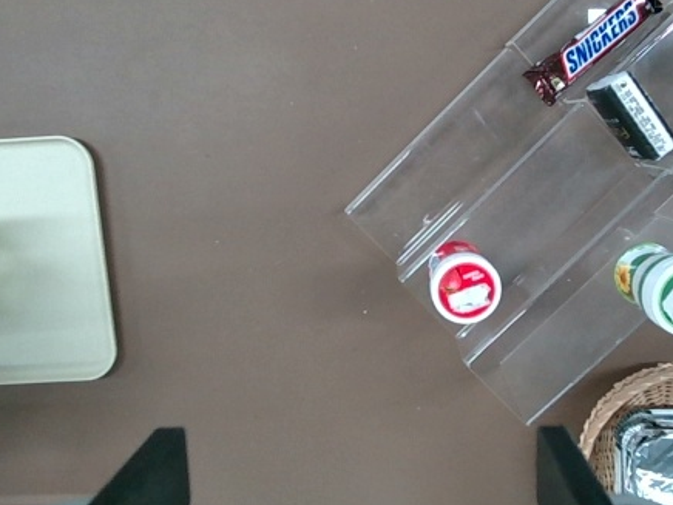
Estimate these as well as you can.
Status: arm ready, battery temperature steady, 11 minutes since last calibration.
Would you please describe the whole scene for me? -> A brown surface is seen from above, with a pale rectangular tray on the left and a clear plastic organizer on the right holding a Snickers bar, a dark box and two small white-lidded containers. A woven basket with a shiny silver package sits in the lower right corner. Two dark gripper fingers show at the bottom edge.
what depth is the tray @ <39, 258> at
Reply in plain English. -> Maybe 0.654 meters.
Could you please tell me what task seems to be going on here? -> The gripper seems to be picking up or sorting packaged items on a tabletop, though it isn't holding anything in view.
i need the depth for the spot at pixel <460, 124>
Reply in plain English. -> Close to 0.578 meters.
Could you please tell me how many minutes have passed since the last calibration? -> It has been 11 minutes since the last calibration.
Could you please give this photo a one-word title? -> Snacks
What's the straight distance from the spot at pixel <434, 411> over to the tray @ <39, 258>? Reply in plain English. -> Around 0.429 meters.
